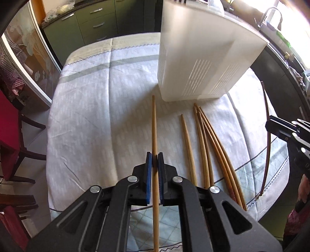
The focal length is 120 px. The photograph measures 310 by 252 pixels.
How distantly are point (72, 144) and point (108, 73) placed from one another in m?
0.158

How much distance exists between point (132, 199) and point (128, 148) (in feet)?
0.353

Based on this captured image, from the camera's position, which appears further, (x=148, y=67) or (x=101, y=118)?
(x=148, y=67)

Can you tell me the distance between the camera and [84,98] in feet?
0.646

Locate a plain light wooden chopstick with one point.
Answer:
[154,127]

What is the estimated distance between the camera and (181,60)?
0.113 metres

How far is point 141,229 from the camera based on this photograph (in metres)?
0.126

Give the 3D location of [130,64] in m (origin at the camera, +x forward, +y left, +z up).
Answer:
(0.232, 0.052, 0.138)

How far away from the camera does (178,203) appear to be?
0.067 m

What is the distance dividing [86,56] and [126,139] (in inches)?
10.35

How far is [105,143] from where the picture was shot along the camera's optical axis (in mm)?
170

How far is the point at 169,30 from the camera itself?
3.39 inches

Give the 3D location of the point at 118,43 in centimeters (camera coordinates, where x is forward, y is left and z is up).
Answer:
(26.5, 10.1, 23.5)

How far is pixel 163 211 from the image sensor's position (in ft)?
0.458

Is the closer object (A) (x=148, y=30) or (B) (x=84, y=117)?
(B) (x=84, y=117)

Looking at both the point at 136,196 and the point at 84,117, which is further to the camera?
the point at 84,117

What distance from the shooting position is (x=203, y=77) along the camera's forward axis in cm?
14.6

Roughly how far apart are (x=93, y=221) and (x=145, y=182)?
45mm
